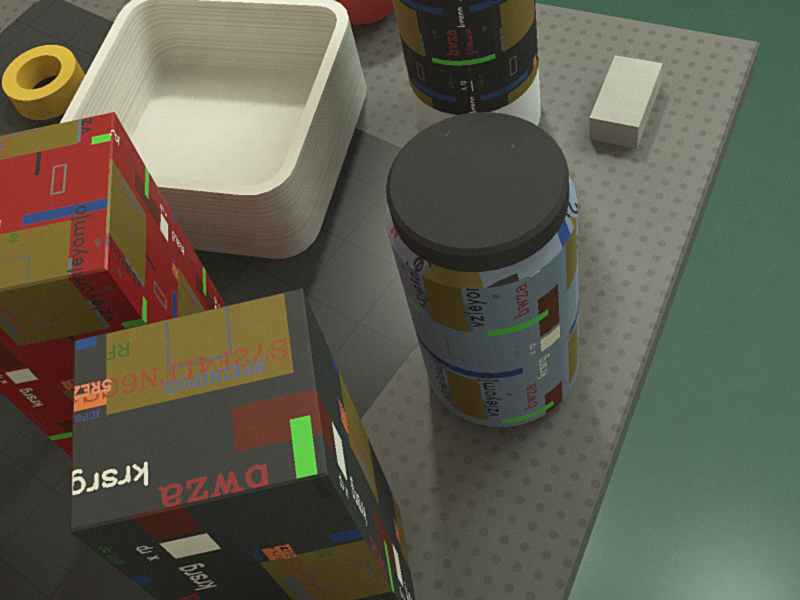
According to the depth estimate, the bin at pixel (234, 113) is 25.1 inches from the camera.
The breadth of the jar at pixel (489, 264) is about 3.0 inches.
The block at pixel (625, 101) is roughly 1.2 inches across.
